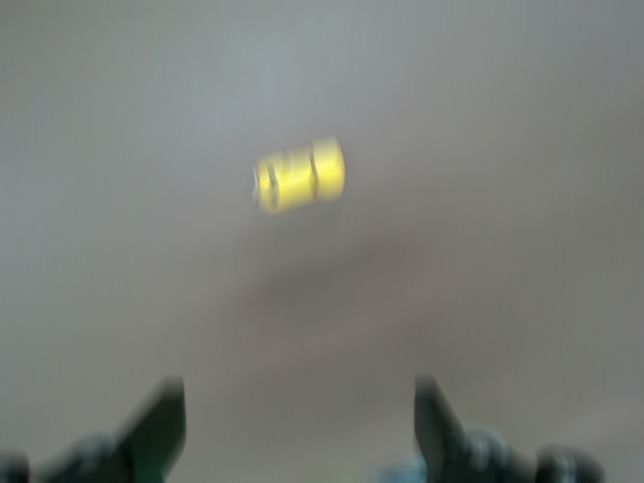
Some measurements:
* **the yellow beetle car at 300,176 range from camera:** 45.5 cm
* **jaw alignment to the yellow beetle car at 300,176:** left 1.9 cm / up 11.7 cm
